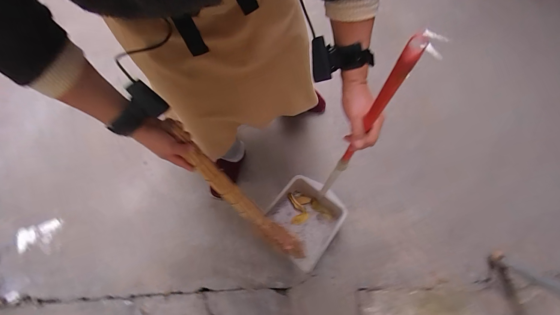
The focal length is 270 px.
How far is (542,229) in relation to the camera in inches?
43.45

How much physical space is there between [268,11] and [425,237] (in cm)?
92.0

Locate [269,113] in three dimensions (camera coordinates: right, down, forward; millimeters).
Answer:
(-34, -144, 889)

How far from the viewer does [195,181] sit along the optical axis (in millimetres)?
1042

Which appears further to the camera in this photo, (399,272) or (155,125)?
(399,272)

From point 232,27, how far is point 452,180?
1.38m

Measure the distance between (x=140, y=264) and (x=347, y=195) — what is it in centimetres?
79.7

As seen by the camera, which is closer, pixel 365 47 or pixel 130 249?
pixel 365 47

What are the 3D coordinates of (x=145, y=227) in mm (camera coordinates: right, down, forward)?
(-503, 262, 1011)

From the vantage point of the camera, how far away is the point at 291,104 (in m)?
0.92

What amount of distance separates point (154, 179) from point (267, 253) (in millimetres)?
532

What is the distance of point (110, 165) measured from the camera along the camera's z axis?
1096 mm

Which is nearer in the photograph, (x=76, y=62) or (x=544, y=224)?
(x=76, y=62)

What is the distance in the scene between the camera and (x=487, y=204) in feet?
4.26

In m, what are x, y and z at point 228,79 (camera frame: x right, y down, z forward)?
(-0.133, -0.202, 0.700)

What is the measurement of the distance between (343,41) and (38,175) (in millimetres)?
1288

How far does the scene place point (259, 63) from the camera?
0.71 m

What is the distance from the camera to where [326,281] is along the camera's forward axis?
0.95 metres

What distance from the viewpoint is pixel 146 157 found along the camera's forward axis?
1104 millimetres

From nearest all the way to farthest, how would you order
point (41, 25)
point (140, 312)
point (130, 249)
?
1. point (41, 25)
2. point (140, 312)
3. point (130, 249)

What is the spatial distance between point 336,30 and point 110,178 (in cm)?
103.8

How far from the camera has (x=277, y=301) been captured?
0.91 m

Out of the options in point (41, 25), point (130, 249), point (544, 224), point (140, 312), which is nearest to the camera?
point (41, 25)
